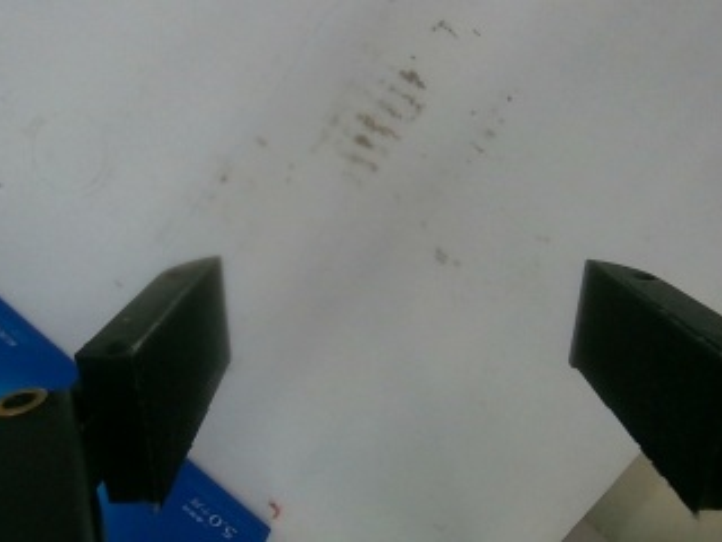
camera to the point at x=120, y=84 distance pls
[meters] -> approximately 0.294 metres
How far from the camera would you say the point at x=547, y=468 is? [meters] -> approximately 0.290 metres
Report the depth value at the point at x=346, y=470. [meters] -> approximately 0.299 metres
